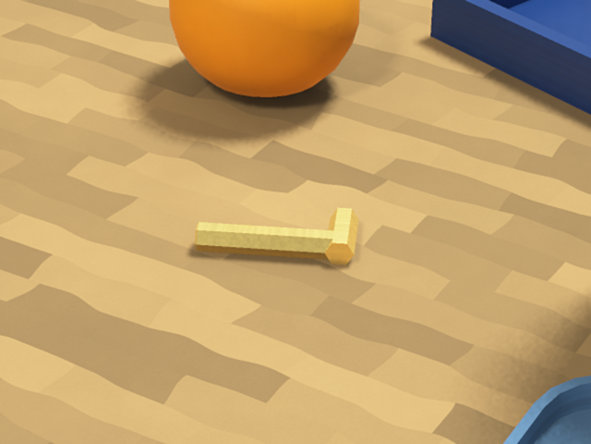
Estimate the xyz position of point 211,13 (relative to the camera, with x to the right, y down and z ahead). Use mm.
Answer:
(-28, -69, 555)

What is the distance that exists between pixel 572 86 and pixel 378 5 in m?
0.103

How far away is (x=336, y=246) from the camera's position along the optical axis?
499mm

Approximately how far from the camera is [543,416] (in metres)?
0.429

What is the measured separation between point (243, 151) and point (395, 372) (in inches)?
5.01

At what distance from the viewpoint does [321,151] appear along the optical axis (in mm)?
559

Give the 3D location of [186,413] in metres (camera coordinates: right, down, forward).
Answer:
(-0.029, 0.050, 0.442)

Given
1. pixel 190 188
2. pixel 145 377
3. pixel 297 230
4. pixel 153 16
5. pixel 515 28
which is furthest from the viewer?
pixel 153 16

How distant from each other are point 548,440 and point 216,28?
0.196m

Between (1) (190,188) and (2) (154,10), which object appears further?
(2) (154,10)

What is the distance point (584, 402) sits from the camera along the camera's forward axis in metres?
0.439

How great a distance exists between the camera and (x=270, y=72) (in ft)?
1.842

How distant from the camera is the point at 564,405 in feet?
1.430

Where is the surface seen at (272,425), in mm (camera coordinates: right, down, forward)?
(-6, 53, 438)

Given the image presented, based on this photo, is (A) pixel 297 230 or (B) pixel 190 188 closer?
(A) pixel 297 230

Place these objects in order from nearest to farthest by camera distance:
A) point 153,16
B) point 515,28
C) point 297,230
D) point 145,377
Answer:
point 145,377
point 297,230
point 515,28
point 153,16

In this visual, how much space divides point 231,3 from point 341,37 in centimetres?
4.1

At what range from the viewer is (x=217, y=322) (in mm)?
477

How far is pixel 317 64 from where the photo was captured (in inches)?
22.28

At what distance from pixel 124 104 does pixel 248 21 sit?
0.199 ft

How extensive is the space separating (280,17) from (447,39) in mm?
97

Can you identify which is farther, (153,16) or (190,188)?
(153,16)

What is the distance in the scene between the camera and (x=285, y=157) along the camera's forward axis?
1.821ft
